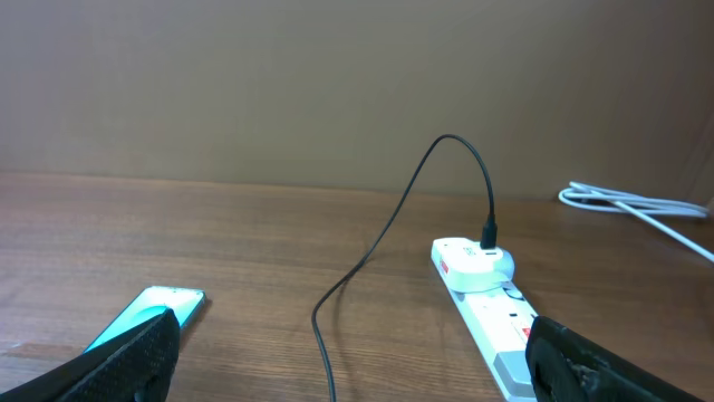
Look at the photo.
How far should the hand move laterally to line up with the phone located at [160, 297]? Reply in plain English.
Compared with the fingertips, the phone located at [160, 297] sits off to the side by 8 in to the left.
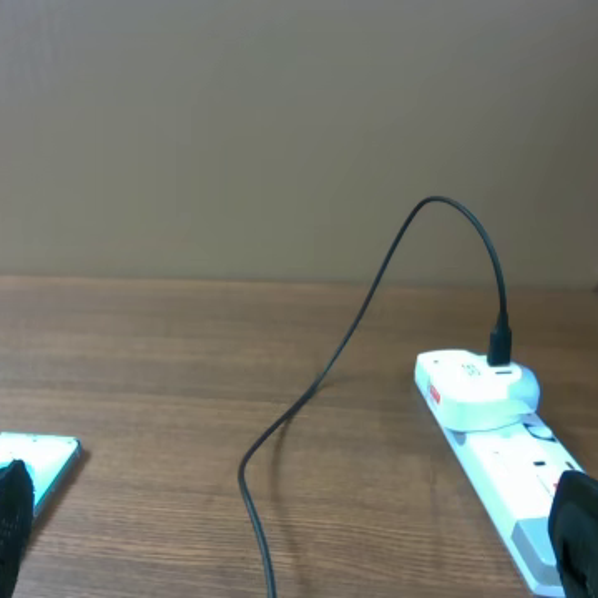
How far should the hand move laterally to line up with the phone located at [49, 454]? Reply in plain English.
Compared with the fingertips, the phone located at [49, 454] sits off to the side by 7 in to the left.
